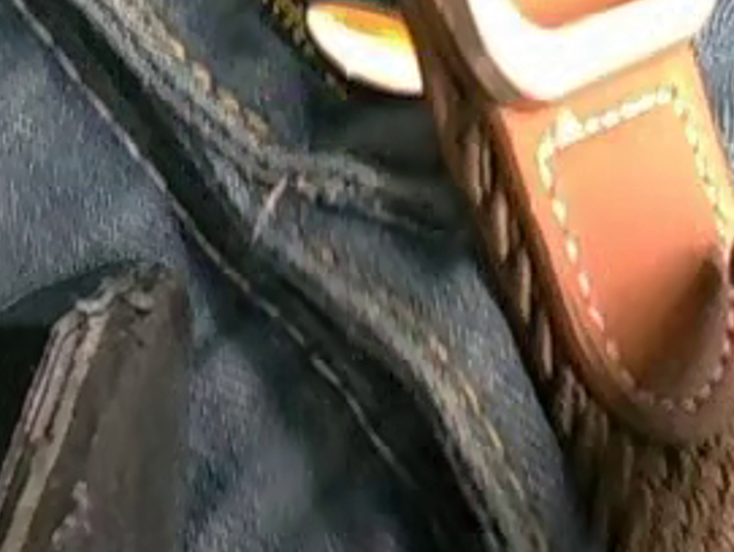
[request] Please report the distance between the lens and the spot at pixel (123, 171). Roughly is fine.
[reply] Somewhere near 10cm.
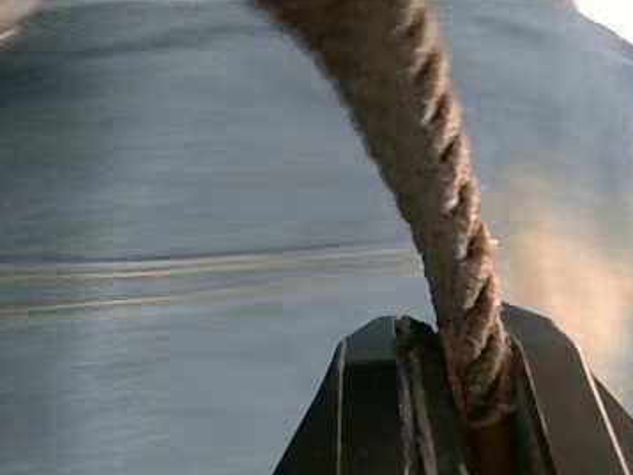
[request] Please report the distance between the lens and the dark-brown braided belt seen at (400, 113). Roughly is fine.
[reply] Somewhere near 7cm.
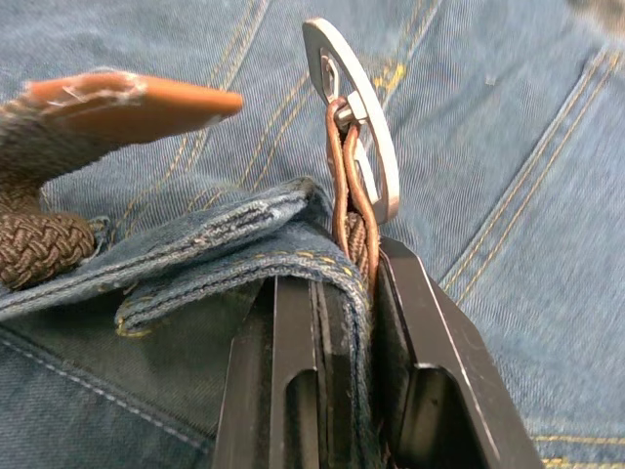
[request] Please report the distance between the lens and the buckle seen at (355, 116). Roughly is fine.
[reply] Somewhere near 8cm.
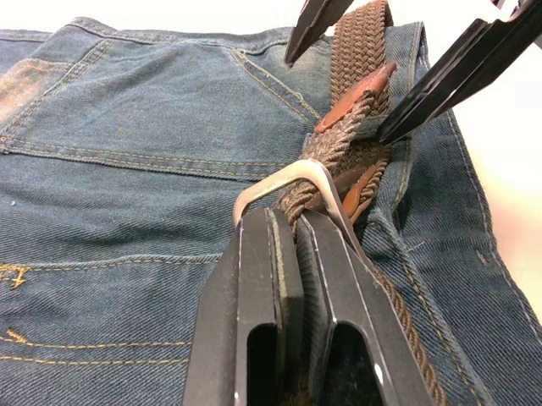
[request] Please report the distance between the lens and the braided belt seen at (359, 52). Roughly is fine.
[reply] Somewhere near 18cm.
